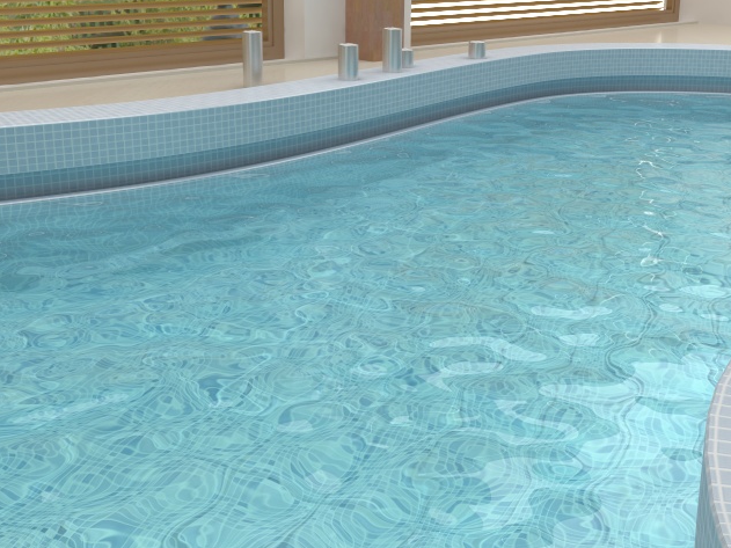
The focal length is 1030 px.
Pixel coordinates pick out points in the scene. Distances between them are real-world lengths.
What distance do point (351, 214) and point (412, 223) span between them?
0.91 feet

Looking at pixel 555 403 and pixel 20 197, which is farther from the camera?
pixel 20 197

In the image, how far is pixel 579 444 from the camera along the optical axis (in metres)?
2.41

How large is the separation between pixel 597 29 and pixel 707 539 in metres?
8.79

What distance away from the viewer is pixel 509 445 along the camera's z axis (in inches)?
94.8

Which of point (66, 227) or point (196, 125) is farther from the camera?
point (196, 125)

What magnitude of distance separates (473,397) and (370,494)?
0.53 metres

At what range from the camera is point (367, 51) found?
7.15 m

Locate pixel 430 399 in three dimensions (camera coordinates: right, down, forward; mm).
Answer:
(166, 317, 2638)

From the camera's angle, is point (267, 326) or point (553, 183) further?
point (553, 183)

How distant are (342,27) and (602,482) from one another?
5.50 meters

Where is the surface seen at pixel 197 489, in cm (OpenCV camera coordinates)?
(-35, 46, 223)

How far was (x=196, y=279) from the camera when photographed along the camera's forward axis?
351 centimetres

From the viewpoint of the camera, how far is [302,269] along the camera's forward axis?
362cm

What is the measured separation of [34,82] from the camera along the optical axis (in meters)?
6.02

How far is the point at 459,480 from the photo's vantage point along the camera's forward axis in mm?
2259

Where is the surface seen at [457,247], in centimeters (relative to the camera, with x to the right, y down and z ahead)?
(35, -10, 387)

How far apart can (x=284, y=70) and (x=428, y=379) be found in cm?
429

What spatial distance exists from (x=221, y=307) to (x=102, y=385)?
0.61 metres

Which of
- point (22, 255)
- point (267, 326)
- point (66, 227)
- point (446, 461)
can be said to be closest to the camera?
point (446, 461)

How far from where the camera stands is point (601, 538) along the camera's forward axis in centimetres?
205

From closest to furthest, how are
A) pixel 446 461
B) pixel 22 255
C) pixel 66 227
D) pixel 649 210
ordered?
pixel 446 461 → pixel 22 255 → pixel 66 227 → pixel 649 210

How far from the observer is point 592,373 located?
2785mm
